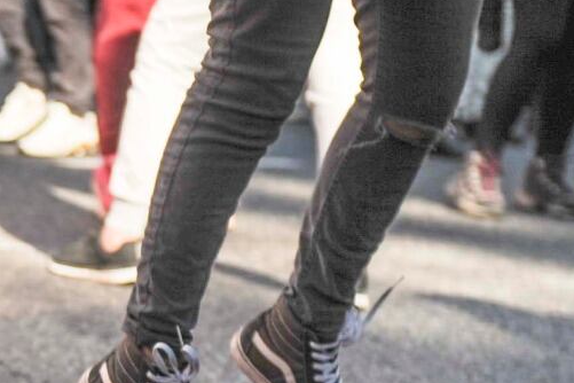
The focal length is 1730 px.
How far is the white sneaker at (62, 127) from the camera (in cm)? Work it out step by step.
Edges: (18, 140), (97, 140)
Physical size parallel to the image plane ≈ 34.0 cm
Apparent size = 97 − 18 = 79 px
Depth = focal length × physical size ÷ apparent size = 1730 × 34.0 ÷ 79 = 744.6 cm
